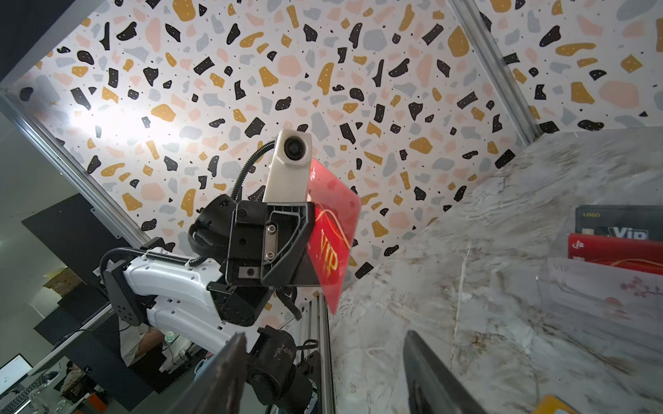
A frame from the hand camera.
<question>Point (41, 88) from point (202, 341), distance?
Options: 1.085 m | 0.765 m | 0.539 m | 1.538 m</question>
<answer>0.765 m</answer>
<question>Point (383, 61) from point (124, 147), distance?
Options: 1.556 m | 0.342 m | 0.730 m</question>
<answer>0.730 m</answer>
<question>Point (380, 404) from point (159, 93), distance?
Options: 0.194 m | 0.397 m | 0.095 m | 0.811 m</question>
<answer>0.811 m</answer>
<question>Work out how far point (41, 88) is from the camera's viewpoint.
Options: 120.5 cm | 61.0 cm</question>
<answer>61.0 cm</answer>
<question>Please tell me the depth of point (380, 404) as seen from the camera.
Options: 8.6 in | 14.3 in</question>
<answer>14.3 in</answer>
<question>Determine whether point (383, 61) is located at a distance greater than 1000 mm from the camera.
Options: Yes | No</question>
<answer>No</answer>
